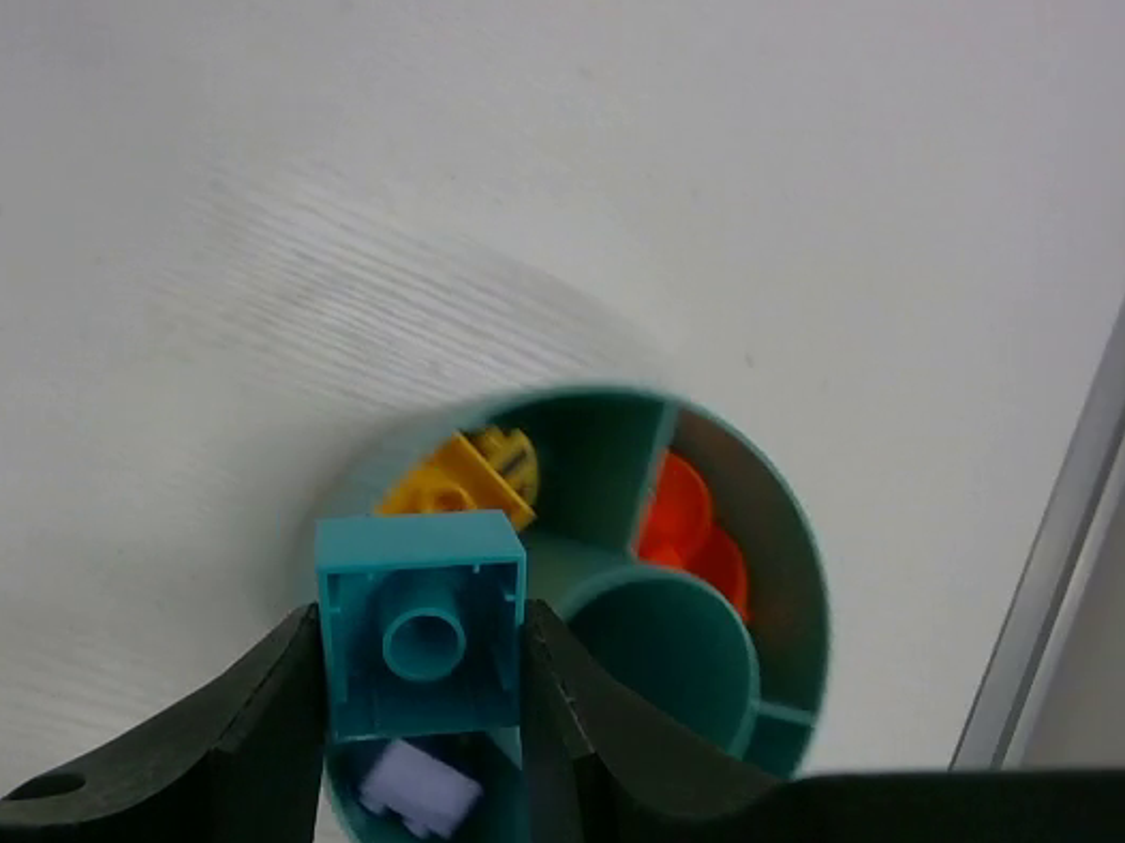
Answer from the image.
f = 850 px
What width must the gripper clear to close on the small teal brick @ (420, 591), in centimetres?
My estimate is 3.2 cm.
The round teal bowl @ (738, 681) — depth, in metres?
Approximately 0.208 m.
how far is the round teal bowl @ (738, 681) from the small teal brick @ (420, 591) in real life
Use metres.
Roughly 0.108 m in a straight line.
